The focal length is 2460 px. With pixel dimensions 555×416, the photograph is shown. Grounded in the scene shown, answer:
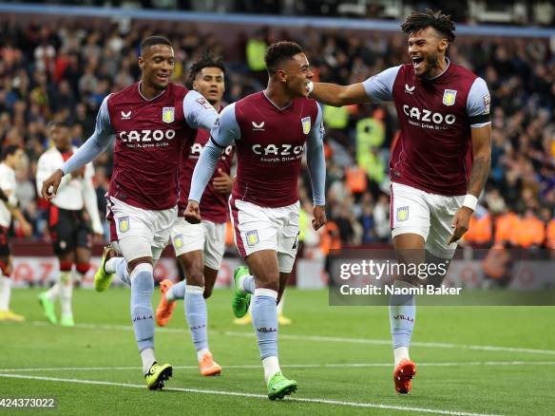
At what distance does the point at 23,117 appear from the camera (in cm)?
5603

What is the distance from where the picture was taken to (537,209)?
2302 inches

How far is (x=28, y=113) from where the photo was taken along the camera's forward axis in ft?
188

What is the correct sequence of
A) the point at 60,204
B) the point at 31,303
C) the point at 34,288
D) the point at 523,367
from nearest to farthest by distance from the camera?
1. the point at 523,367
2. the point at 60,204
3. the point at 31,303
4. the point at 34,288

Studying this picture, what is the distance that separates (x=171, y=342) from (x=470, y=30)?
170 feet

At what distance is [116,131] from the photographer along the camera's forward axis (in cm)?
2091

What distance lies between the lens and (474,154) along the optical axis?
19360 mm

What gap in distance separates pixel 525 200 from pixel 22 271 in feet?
46.6

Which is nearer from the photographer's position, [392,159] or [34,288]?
[392,159]

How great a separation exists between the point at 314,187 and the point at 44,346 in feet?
25.2

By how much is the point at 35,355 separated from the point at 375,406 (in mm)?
8551

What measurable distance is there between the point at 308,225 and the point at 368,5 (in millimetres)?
25058

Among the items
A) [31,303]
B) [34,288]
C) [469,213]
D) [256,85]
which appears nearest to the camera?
[469,213]

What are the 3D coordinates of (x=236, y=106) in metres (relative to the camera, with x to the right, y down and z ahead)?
(-0.33, -0.80, 19.34)

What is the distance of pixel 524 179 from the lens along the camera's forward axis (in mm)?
64377

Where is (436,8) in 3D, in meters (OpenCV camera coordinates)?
(5.15, -6.47, 79.56)

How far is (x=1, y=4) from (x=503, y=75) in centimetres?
1693

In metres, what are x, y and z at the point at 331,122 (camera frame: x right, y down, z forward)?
(1.48, -2.37, 67.81)

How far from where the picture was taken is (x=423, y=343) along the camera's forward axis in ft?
99.6

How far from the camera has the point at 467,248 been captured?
55814 millimetres

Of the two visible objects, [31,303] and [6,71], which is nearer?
[31,303]

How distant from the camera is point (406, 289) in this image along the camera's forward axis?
19969 mm

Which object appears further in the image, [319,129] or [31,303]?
[31,303]
